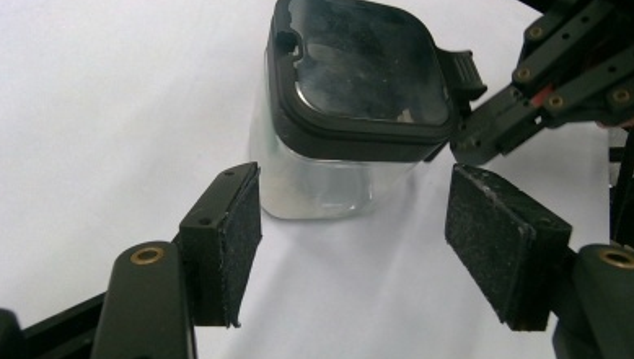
1. Which of the point at (219, 41) and the jar at (341, 152) is at the front, depth-wise?
The jar at (341, 152).
2. Which of the point at (439, 232) and the lid at (365, 62) is at the front, depth-wise?
The lid at (365, 62).
3. Which of the point at (176, 248) and the point at (5, 167) is at the front, depth-wise?
The point at (176, 248).
4. Give me the depth of the point at (351, 230).
0.199m.
5. Camera-to-point at (305, 283) range?
0.178m.
